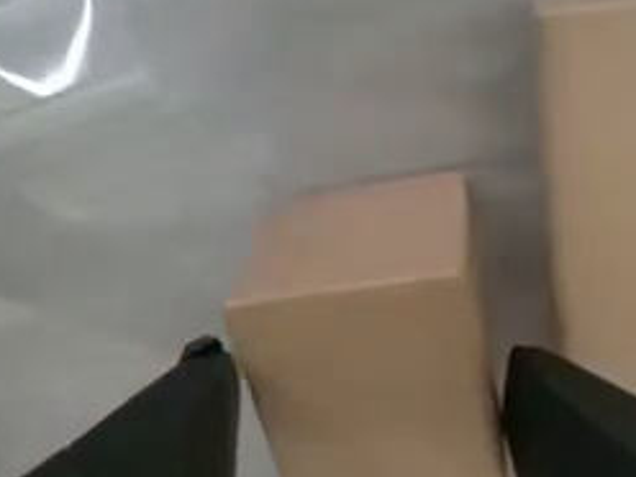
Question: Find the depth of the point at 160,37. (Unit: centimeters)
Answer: 12.1

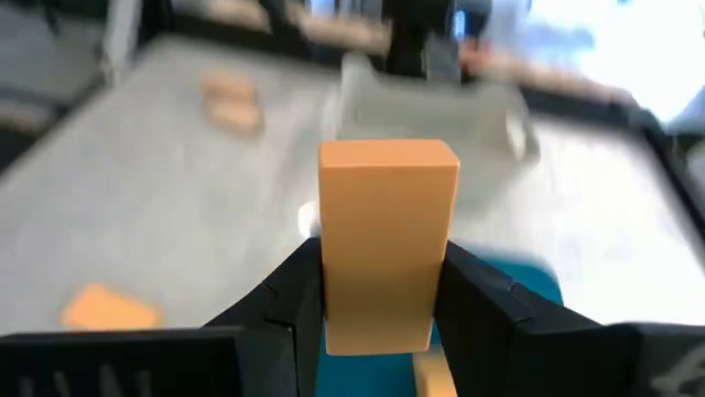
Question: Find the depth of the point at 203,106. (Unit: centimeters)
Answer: 44.2

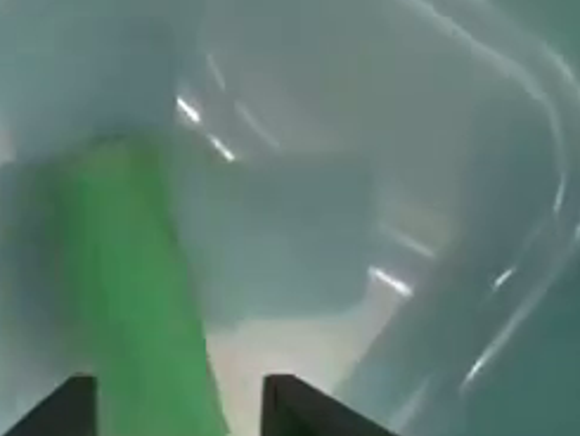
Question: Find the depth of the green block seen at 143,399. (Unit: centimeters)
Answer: 13.3

